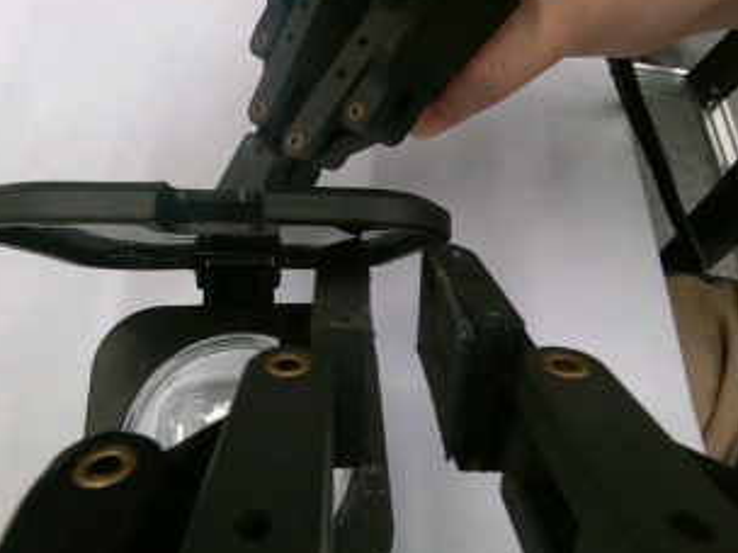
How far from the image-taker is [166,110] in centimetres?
25.8

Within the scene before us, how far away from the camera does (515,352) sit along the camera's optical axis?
0.081 metres

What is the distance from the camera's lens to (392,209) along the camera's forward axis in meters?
0.092

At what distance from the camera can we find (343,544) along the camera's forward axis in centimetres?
12.0

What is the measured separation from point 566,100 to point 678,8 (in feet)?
0.463

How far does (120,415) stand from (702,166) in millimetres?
1448

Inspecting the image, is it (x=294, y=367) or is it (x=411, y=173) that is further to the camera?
(x=411, y=173)

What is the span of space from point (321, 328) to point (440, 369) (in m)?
0.024

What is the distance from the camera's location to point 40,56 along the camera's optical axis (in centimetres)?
25.6

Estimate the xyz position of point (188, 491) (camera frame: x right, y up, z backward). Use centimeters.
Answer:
(-2.3, -2.7, -6.5)

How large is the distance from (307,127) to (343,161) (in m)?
0.016

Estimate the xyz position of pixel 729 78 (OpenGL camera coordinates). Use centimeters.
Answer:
(87.6, 48.3, -132.5)

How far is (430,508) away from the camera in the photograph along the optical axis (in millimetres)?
208

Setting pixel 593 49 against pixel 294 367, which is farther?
pixel 593 49

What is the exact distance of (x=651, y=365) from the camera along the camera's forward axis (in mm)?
252

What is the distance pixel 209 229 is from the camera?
0.292 feet

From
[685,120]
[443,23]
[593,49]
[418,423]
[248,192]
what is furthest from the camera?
[685,120]

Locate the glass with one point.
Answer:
(190,406)
